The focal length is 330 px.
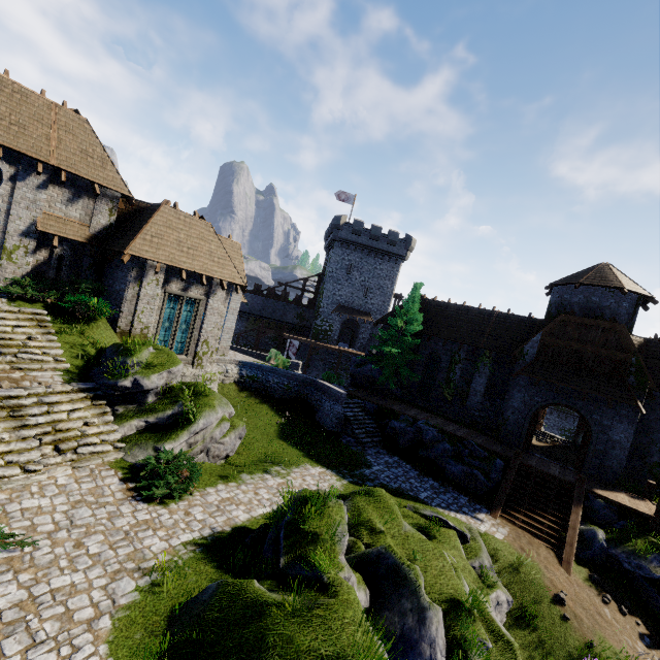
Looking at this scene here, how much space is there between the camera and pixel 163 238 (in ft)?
57.0

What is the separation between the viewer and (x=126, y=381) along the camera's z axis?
40.6 ft

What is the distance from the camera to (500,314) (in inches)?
1050

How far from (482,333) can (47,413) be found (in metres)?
26.4

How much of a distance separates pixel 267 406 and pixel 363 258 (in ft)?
93.9

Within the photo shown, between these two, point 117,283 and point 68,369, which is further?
point 117,283

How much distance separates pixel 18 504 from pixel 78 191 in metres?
14.6

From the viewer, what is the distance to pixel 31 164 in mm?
14703

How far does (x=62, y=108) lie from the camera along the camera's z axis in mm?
16250

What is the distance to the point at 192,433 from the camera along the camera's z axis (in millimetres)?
12352

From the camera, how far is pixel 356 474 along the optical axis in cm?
1658

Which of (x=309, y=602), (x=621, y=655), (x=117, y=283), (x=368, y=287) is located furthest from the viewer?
(x=368, y=287)

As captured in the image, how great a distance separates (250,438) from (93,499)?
8.76 meters

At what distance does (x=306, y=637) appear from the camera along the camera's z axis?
5.76 meters

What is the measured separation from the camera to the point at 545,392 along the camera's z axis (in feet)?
67.8

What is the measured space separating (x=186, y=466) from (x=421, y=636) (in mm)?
8158

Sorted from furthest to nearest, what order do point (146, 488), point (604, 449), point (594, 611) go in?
point (604, 449) → point (594, 611) → point (146, 488)

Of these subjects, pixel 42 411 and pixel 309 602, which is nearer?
pixel 309 602

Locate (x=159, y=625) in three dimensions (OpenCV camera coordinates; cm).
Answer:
(-334, 578, 645)

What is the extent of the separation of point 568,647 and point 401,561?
7.73 meters

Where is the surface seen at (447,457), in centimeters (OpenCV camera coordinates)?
(680, 740, 1917)

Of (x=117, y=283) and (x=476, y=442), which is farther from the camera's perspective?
(x=476, y=442)

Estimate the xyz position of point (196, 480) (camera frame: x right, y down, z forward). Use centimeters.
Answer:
(-445, 499, 1098)
